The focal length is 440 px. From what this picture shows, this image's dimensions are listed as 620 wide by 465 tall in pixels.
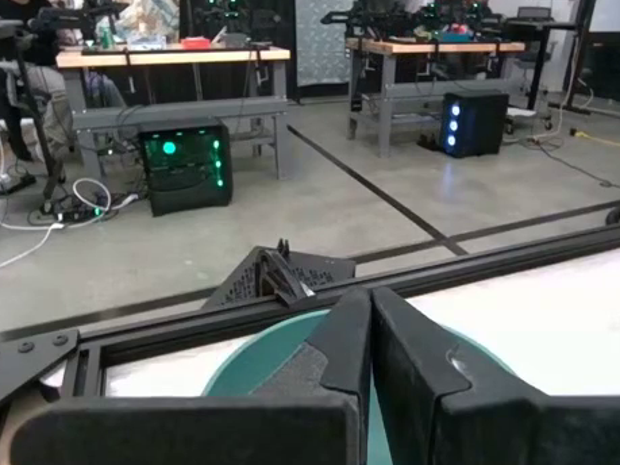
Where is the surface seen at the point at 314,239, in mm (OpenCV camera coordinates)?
(17, 28, 1669)

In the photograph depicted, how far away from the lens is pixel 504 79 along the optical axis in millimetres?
2719

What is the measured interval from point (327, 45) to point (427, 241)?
7.673 feet

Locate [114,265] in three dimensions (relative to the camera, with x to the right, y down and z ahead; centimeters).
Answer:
(-62.8, 10.6, 142.9)

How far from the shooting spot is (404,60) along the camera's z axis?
8.237ft

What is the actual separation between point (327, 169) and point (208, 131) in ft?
2.953

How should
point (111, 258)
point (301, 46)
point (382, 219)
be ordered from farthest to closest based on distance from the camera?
1. point (301, 46)
2. point (382, 219)
3. point (111, 258)

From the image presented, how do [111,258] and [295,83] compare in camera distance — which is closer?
[111,258]

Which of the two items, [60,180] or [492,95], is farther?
[492,95]

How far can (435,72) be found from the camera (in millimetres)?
2458

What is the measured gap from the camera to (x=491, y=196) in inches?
83.19

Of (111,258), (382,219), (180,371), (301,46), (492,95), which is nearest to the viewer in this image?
(180,371)

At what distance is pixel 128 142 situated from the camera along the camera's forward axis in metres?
1.706

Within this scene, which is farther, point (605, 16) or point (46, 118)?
point (605, 16)

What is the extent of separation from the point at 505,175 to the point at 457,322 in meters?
2.288

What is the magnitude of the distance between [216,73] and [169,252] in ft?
2.640

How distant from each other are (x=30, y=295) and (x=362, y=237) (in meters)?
1.095

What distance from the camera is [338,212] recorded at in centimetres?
190.6

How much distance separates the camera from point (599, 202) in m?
2.023

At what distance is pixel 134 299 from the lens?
127.1 cm

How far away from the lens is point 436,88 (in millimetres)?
2543

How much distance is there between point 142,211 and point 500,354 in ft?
5.605

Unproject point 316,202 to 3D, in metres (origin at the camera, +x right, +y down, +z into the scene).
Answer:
(0.033, -0.141, 2.029)
